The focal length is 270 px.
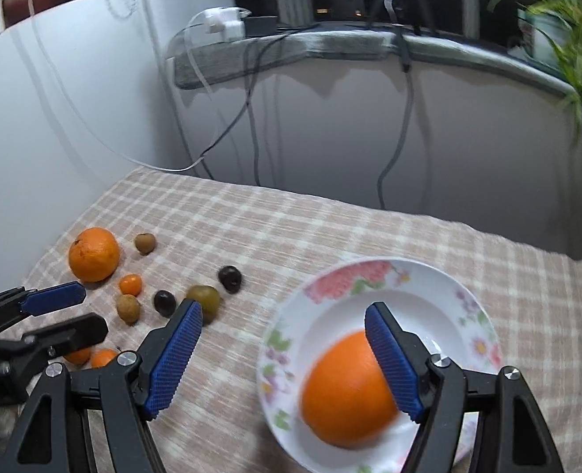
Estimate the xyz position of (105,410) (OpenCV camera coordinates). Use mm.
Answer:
(-47, 45, 47)

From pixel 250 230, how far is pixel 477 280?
0.26m

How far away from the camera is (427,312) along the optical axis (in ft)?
0.65

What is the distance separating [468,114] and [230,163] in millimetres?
483

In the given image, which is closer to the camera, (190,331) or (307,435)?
(190,331)

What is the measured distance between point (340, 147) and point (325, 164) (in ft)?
0.16

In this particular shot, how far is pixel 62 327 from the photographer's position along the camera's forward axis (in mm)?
102

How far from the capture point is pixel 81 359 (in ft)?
0.61

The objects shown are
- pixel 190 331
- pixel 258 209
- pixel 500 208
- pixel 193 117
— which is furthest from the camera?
pixel 193 117

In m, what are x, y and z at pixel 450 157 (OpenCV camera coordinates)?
(0.253, -0.123, 0.363)

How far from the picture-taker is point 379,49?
293 millimetres

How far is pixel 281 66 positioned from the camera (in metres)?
0.38

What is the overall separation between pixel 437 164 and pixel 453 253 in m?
0.20

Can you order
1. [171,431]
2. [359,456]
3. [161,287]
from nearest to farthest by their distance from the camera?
[359,456] < [171,431] < [161,287]

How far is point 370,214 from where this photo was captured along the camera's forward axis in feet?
1.02

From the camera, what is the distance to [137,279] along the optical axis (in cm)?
25.7

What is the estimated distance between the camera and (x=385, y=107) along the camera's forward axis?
36.1 centimetres

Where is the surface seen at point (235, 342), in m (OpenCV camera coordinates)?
(-0.047, 0.090, 0.216)

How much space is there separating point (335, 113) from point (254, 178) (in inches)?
9.73

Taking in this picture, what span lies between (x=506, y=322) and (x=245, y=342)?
0.799 ft

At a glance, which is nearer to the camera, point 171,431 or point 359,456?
point 359,456

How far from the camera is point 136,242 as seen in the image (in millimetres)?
295

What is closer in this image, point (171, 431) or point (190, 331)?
point (190, 331)
